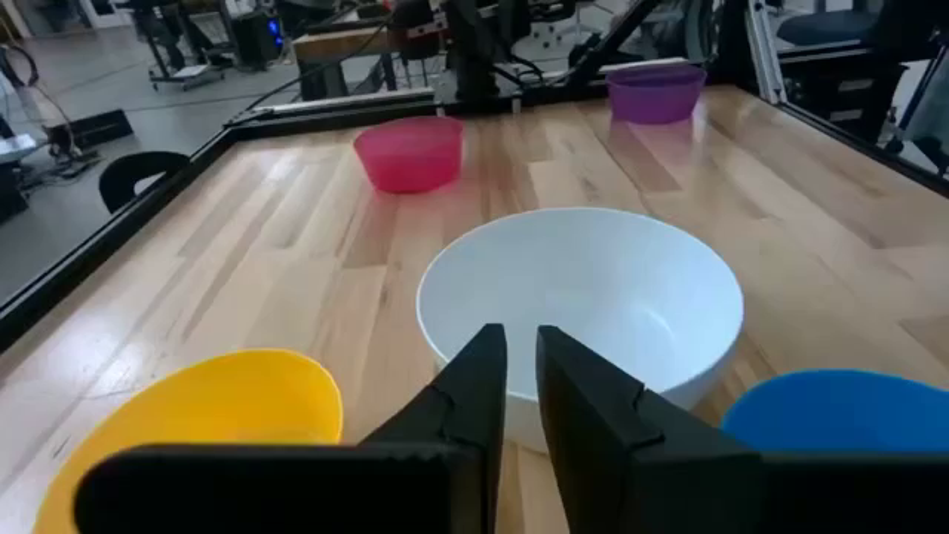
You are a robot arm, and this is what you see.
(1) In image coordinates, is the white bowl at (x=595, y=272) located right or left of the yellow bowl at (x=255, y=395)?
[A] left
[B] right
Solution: B
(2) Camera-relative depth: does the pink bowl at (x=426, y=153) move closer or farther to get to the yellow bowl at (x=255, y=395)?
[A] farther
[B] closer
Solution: B
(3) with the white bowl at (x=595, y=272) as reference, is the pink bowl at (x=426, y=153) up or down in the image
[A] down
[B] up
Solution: B
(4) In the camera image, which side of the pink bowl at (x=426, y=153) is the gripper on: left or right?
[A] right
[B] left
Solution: A
